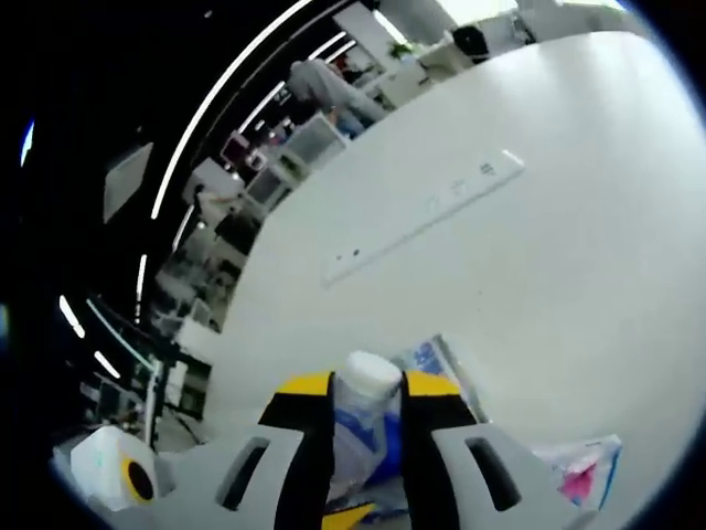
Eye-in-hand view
Which is the more faraway one, pixel (167, 275) or pixel (440, 340)?
pixel (167, 275)

What depth would a depth sensor at the camera report for pixel (183, 368)? Roughly is fine.
4 feet

At what distance from the camera does pixel (207, 266) appear? Roughly is fine.
12 feet

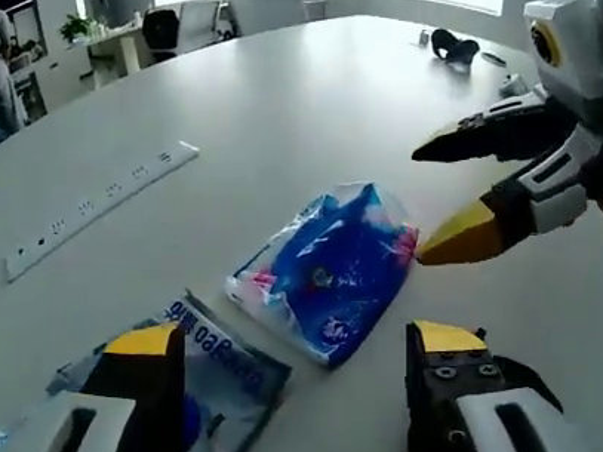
Which is the more faraway one, pixel (105, 105) or pixel (377, 433)?
pixel (105, 105)

What depth would a depth sensor at the camera report for pixel (492, 92)? Roughly is fine.
2 feet

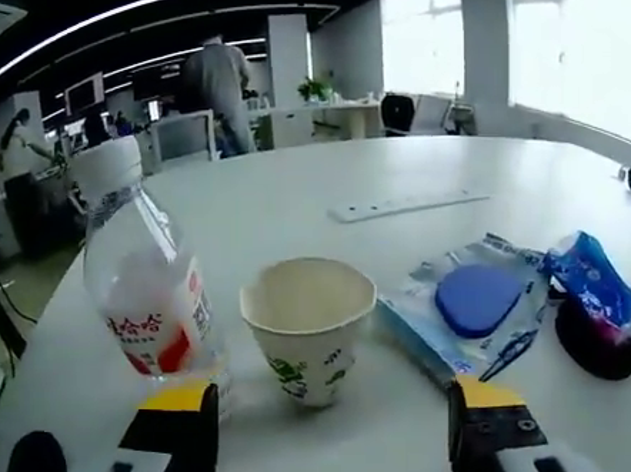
Which is the more faraway one, pixel (246, 80) or pixel (554, 220)?
pixel (246, 80)

What depth would a depth sensor at the camera report for pixel (273, 9)? Roughly is fine.
14 feet

